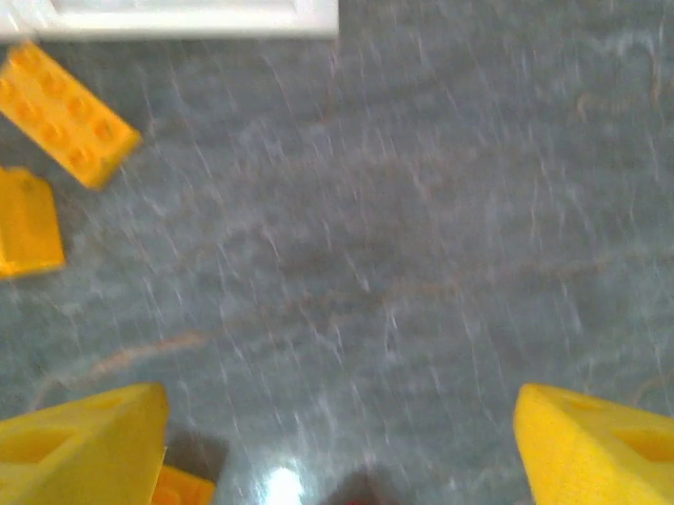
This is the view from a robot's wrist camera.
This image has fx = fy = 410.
If this photo were flipped upside down, would the yellow lego at pixel column 43, row 99 appear above the yellow brick at pixel column 32, row 249?
No
From the camera's view, which side of the gripper is the yellow lego at pixel column 43, row 99 not on, right or left?
Right
If a gradient fades the image to black at its top edge, which of the yellow lego at pixel column 43, row 99 or the yellow brick at pixel column 32, row 249 would be dimmed more?
The yellow lego
Should a rope on the yellow lego at pixel column 43, row 99 be pulled rightwards to centre it in the frame?
Yes
